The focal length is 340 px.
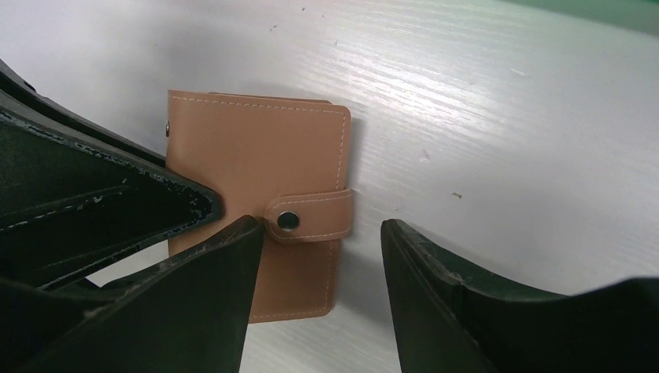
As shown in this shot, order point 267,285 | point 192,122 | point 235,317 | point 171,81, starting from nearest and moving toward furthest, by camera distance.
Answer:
point 235,317 → point 192,122 → point 267,285 → point 171,81

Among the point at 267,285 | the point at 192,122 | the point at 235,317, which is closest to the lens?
the point at 235,317

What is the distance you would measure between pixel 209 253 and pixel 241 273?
2.2 centimetres

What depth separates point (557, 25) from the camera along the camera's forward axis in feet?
0.446

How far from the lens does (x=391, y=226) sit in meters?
0.133

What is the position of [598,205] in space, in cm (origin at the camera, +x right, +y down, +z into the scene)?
(10.8, 0.8, 13.5)

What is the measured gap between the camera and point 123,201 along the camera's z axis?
0.400 ft

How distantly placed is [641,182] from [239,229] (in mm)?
154

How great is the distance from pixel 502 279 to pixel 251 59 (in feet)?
0.520

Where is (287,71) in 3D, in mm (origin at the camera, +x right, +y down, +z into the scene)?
(-22, -60, 175)

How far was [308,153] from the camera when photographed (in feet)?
0.486

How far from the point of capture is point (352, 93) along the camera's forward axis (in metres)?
0.165

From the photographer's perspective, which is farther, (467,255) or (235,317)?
(467,255)

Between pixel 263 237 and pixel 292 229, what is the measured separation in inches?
0.54

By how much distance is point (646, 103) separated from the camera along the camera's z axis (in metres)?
0.129

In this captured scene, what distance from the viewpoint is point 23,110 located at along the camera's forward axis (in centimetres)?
10.3

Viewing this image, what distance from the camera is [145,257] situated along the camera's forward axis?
0.214 meters

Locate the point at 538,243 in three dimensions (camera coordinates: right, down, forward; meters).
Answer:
(0.089, 0.024, 0.143)

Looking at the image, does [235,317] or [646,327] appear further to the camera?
[235,317]

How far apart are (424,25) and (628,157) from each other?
0.322 ft

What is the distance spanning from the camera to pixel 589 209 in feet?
0.448

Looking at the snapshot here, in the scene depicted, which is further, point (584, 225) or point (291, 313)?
point (291, 313)
